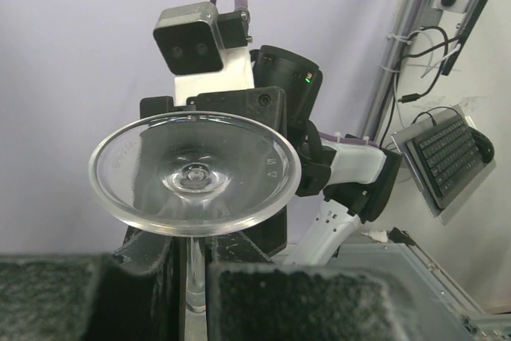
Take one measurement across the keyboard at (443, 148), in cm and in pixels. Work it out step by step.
Physical size: about 13.9 cm
Edge pixels: (432, 128), (464, 186)
Apparent size = sqrt((464 - 432)^2 + (186 - 128)^2) = 66 px
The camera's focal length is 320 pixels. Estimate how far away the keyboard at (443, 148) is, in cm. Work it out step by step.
Depth = focal length * physical size / apparent size = 320 * 13.9 / 66 = 67.4 cm
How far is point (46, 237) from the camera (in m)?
0.76
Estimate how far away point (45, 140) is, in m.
0.65
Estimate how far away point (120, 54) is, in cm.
58.5
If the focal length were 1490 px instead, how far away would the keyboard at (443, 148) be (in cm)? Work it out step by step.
Depth = focal length * physical size / apparent size = 1490 * 13.9 / 66 = 313.8 cm
